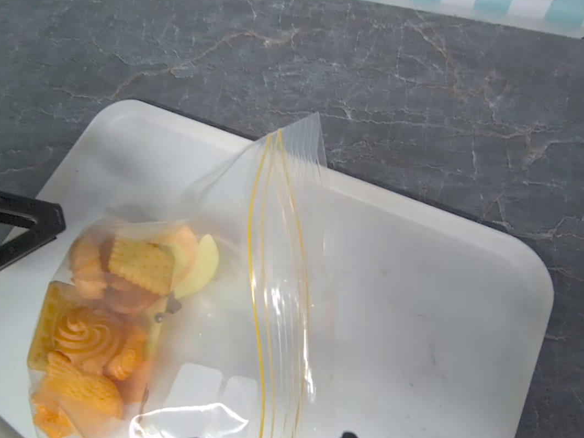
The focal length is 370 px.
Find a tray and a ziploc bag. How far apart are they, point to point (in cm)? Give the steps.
Tray: pixel (443, 286), depth: about 24.5 cm
Ziploc bag: pixel (183, 341), depth: about 25.7 cm
Offset in the image plane: about 17.9 cm
Depth offset = 25.7 - 24.5 = 1.2 cm
Straight-line distance = sqrt(offset in the image plane^2 + depth offset^2) = sqrt(17.9^2 + 1.2^2) = 17.9 cm
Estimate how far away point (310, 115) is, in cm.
31.8
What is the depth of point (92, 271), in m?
0.24
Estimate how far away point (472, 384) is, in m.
0.22
